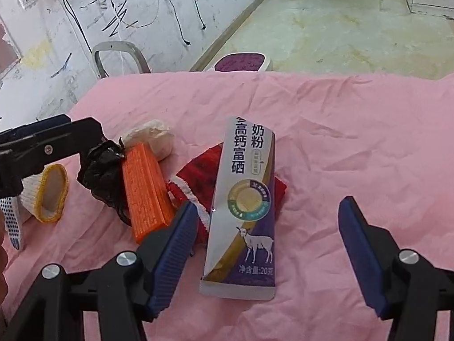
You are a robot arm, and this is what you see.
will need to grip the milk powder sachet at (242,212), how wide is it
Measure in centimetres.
3.9 cm
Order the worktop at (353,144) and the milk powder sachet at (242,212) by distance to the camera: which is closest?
the milk powder sachet
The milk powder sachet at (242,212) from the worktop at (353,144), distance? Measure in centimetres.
10.4 cm
